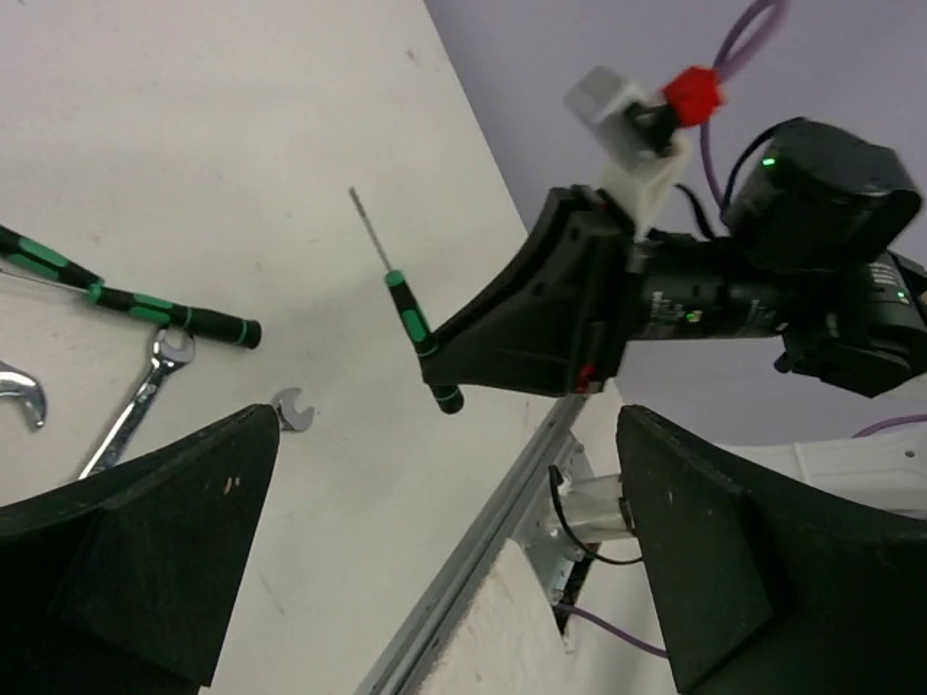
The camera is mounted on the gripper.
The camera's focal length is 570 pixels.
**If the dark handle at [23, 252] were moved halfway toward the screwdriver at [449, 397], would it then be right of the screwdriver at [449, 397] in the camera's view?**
no

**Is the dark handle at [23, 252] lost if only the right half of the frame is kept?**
yes

